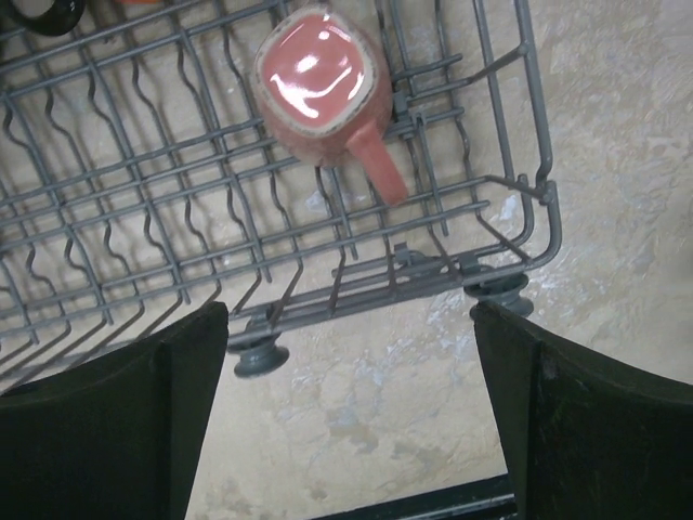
Question: Sliding the dish rack at [70, 309] straight sideways out of the frame, which way is the longer trip, right or left?
A. right
B. left
Answer: A.

Question: For the slowest grab of the dish rack at [70, 309], should the gripper parked at the left or right edge of the picture be used?
A. right
B. left
Answer: A.

